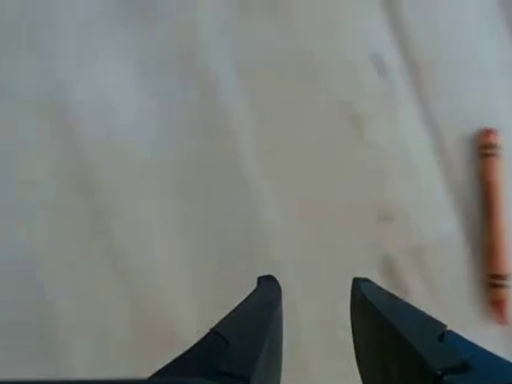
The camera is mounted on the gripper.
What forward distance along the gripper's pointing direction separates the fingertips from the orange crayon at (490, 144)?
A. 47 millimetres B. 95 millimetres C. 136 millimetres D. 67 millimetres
B.
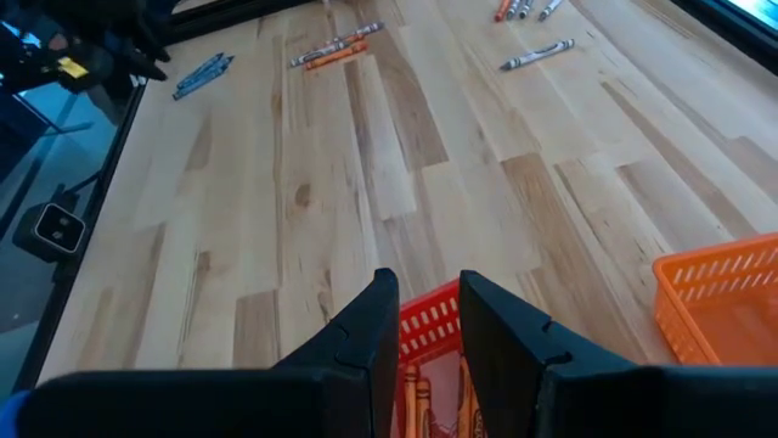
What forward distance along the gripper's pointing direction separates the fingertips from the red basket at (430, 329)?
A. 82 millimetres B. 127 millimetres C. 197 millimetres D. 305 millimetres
B.
